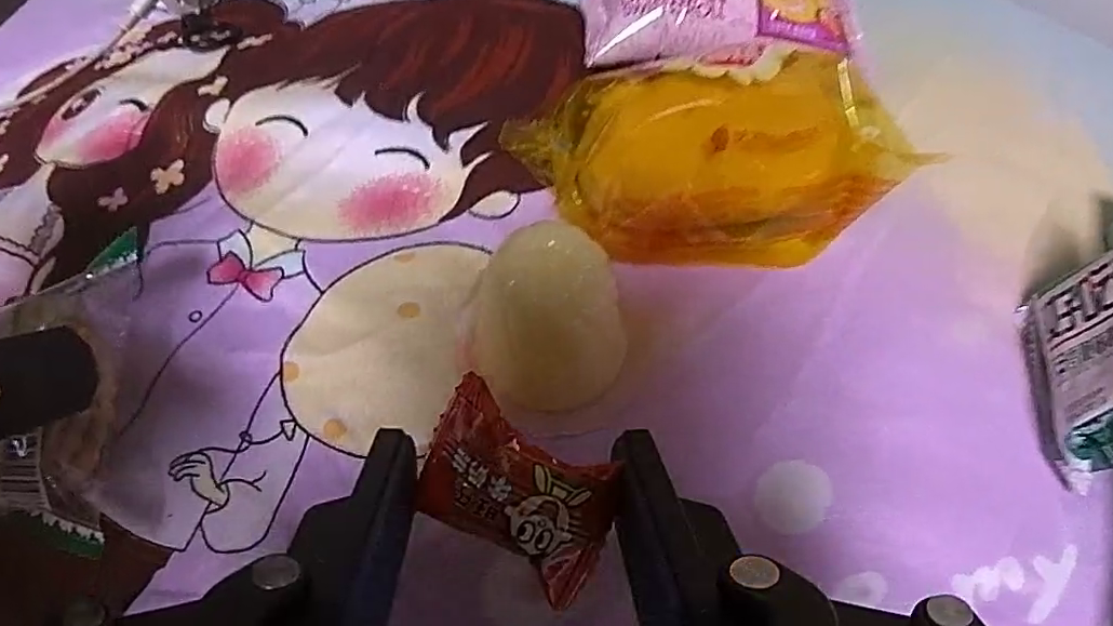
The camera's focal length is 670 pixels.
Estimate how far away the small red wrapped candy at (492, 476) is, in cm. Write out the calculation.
True size: about 3.5 cm
Opposite edges: (432, 438), (602, 547)
Size in the image = sqrt((602 - 432)^2 + (547 - 438)^2) = 202 px
Distance from the camera = focal length * true size / size in the image = 670 * 3.5 / 202 = 11.6 cm
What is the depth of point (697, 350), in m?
0.161
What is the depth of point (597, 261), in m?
0.139
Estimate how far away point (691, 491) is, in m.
0.142
